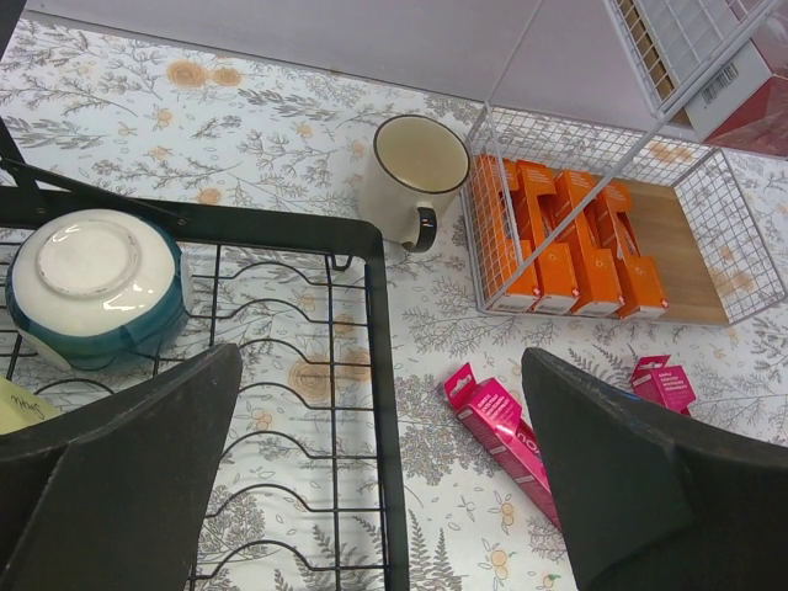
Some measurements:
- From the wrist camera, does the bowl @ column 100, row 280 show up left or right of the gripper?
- For alignment with the bowl @ column 100, row 280, the direction of travel is left.
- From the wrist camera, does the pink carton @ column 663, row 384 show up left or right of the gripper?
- For alignment with the pink carton @ column 663, row 384, the direction of travel is right.
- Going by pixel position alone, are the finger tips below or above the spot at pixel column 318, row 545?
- The finger tips appear above the spot at pixel column 318, row 545 in the frame.
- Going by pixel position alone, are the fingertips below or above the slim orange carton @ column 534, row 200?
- The fingertips appear below the slim orange carton @ column 534, row 200 in the photo.
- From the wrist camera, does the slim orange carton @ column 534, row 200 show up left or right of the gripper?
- For alignment with the slim orange carton @ column 534, row 200, the direction of travel is right.
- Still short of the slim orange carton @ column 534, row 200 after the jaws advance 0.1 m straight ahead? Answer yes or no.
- yes
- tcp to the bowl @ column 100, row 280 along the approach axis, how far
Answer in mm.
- Counting only the direction the gripper points, the bowl @ column 100, row 280 is ahead of the jaw tips by 115 mm.
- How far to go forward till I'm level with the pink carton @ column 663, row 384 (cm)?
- Looking down the gripper's axis, the fingertips are behind the pink carton @ column 663, row 384 by 14.0 cm.
